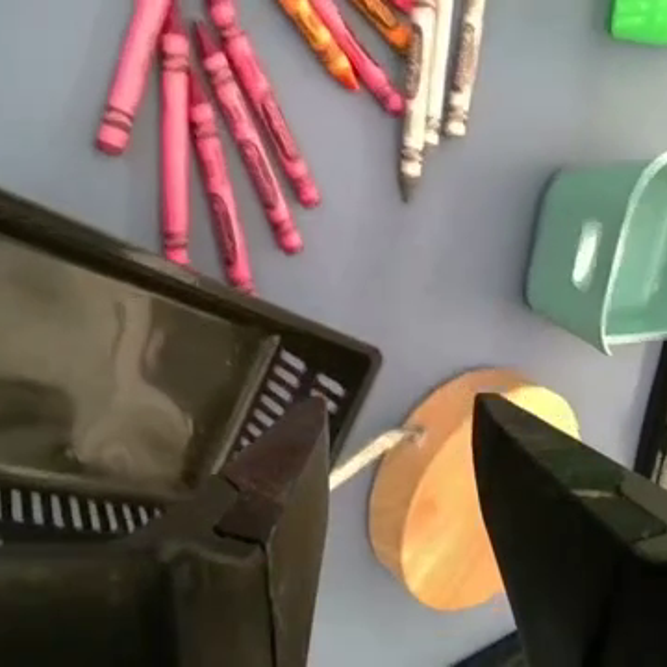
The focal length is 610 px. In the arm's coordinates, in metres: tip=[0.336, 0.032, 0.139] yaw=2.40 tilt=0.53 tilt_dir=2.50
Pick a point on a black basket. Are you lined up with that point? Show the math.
Black basket: at (69, 397)
Spot straight below the gripper: (207, 302)
Error right in the image ≈ -0.042 m
Error up in the image ≈ -0.040 m
Image right, in the arm's axes = (cos(yaw), sin(yaw)) = (cos(2.40), sin(2.40)) = (-0.737, 0.675)
Image up, in the arm's axes = (-sin(yaw), cos(yaw)) = (-0.675, -0.737)
Move = error right × image right + error up × image up = -0.042 × (-0.737, 0.675) + (-0.040) × (-0.675, -0.737) = (0.058, 0.001) m
Goal = tip + move = (0.336, 0.032) + (0.058, 0.001) = (0.394, 0.033) m
Distance to move = √(0.058² + 0.001²) = 0.058 m
Lined up (within 0.02 m)? 0.058 ≥ 0.02, so no
